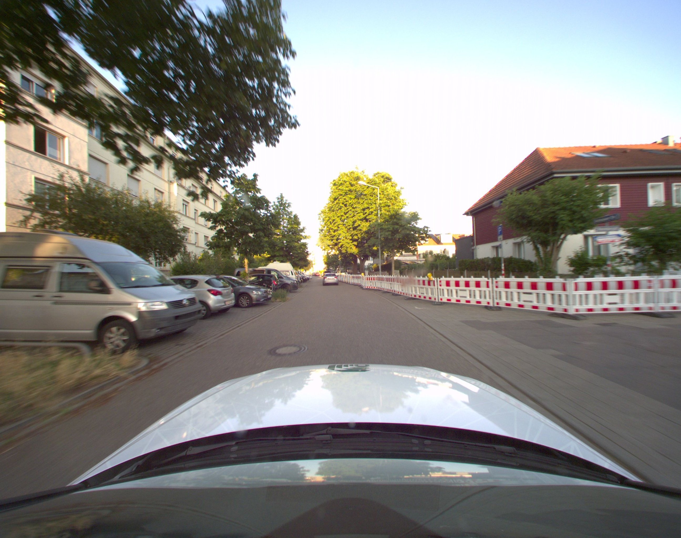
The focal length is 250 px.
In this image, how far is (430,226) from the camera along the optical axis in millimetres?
20535

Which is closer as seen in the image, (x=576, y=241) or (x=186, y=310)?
(x=186, y=310)

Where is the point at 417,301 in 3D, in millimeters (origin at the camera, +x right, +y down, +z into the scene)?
(3244, 1504, 11460)

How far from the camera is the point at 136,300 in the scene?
5.09 meters

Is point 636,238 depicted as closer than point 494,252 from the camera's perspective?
Yes

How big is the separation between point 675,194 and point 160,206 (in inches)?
1112

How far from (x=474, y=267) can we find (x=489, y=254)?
2.38m

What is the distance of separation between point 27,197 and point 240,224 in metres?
8.49

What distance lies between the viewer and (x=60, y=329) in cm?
506

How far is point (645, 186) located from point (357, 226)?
27.9m

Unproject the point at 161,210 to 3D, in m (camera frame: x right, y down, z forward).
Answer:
(-10.52, -3.22, 14.64)

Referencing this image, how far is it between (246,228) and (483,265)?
49.6ft

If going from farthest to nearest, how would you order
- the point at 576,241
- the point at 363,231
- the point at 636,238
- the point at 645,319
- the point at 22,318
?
the point at 363,231, the point at 576,241, the point at 636,238, the point at 645,319, the point at 22,318

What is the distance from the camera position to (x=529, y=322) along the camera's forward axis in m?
6.65

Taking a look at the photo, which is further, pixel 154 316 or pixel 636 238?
pixel 636 238

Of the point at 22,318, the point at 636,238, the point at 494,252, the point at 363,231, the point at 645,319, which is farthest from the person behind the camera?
the point at 363,231

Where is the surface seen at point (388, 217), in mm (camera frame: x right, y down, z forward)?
(3483, -3980, 20387)

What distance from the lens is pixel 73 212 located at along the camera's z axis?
12148 millimetres

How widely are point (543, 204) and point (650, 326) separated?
703cm

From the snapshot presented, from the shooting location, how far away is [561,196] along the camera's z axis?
33.8ft

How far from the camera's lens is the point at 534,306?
7.89 m

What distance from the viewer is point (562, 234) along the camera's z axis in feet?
36.9

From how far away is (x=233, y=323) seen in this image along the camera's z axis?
25.3 ft
